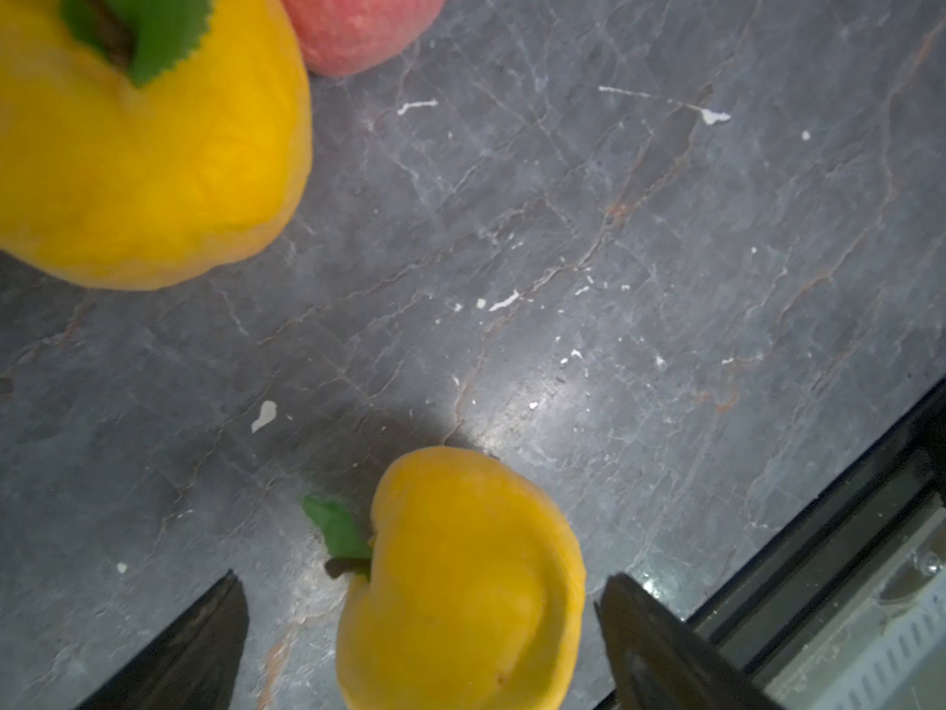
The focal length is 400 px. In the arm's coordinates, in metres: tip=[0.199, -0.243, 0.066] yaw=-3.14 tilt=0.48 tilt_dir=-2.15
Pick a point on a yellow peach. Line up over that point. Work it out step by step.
Yellow peach: pixel (463, 599)
Spot straight below the gripper: (422, 593)
Error right in the image: about 0.008 m
Error up in the image: about 0.000 m
Image right, in the arm's axes = (cos(yaw), sin(yaw)) = (cos(-3.14), sin(-3.14)) = (-1.000, -0.002)
Image up, in the arm's axes = (-sin(yaw), cos(yaw)) = (0.002, -1.000)
Move = error right * image right + error up * image up = 0.008 * (-1.000, -0.002) + 0.000 * (0.002, -1.000) = (-0.008, 0.000) m
Target = tip + move = (0.199, -0.243) + (-0.008, 0.000) = (0.191, -0.243) m
Distance to move = sqrt((-0.008)^2 + 0.000^2) = 0.008 m
Lined up before the move (within 0.02 m)? 0.008 < 0.02, so yes
